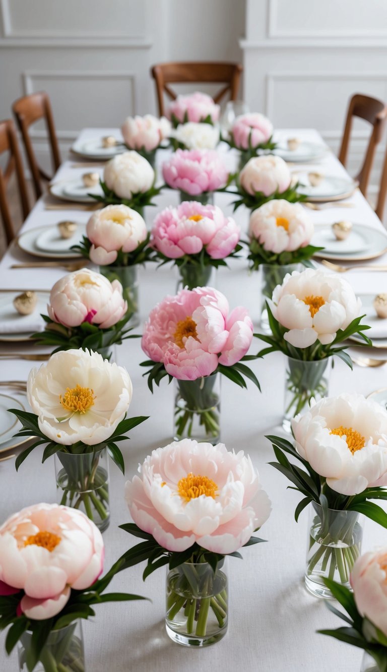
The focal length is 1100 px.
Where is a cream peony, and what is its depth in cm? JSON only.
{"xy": [79, 396], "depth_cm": 166.9}
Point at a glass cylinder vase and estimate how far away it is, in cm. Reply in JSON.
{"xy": [331, 548], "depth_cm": 161.7}
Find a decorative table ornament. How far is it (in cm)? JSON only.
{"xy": [195, 530], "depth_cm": 142.6}
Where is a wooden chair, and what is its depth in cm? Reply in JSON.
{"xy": [24, 121], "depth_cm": 400.5}
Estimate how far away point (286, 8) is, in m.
5.773
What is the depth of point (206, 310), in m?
1.762
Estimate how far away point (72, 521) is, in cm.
136.8
